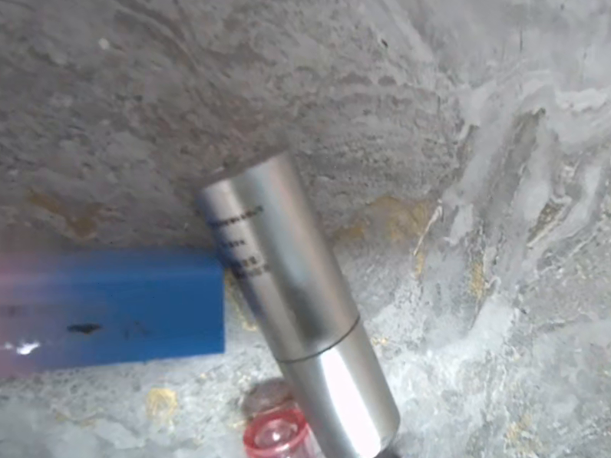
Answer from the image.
[request] Report the depth value at the silver lipstick located at (293, 300).
[reply] 119mm
[request] What's the camera's distance to the pink-blue lipstick located at (6, 319)?
[reply] 117mm
[request] What's the depth of the spot at pixel (238, 78) in this frame?
[reply] 126mm
[request] If you stretched a string from the spot at pixel (249, 225) straight to the pink-blue lipstick located at (6, 319), how long would it be?
[reply] 49mm
[request] i need the depth for the spot at pixel (249, 225)
[reply] 117mm
[request] Range to the spot at pixel (175, 413)?
[reply] 140mm
